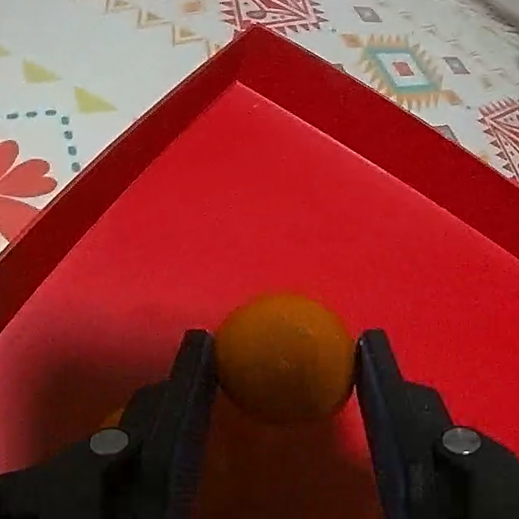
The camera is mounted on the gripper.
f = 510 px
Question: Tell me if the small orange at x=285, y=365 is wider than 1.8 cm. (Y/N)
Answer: Y.

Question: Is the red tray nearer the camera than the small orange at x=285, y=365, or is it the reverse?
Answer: That's the small orange.

